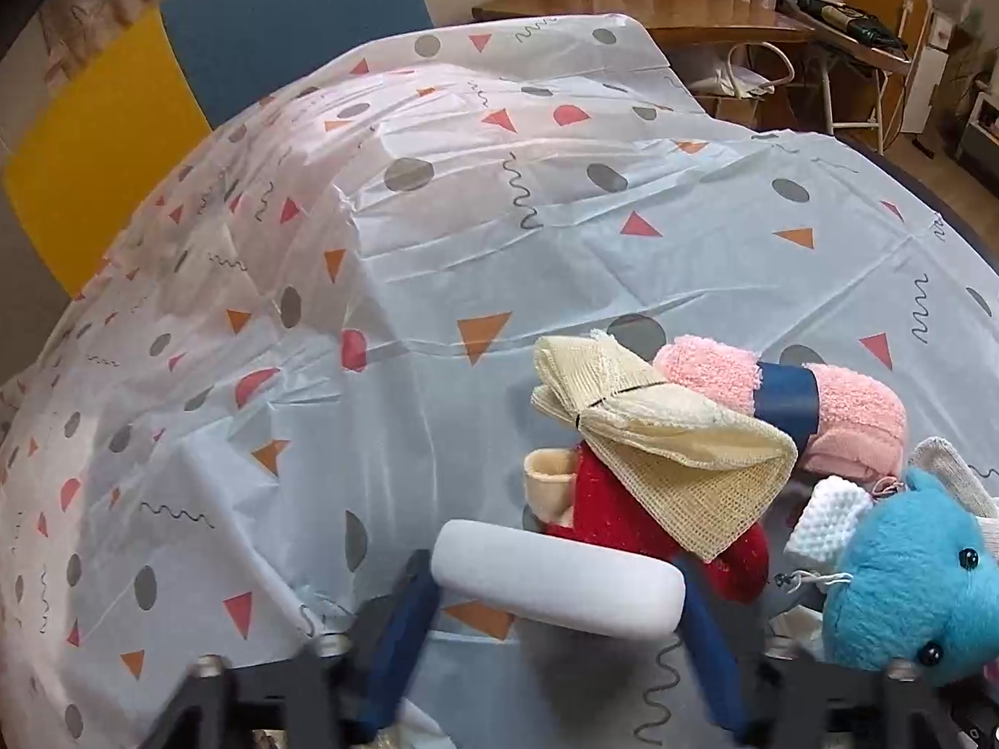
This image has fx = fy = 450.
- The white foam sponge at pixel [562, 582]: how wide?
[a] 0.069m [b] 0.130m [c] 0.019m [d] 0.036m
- c
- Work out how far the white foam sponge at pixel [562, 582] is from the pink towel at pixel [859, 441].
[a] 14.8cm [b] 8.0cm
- a
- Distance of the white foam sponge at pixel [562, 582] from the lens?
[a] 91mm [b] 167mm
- a
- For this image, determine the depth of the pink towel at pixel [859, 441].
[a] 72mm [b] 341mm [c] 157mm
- c
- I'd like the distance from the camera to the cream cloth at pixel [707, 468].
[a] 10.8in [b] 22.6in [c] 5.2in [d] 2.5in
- c
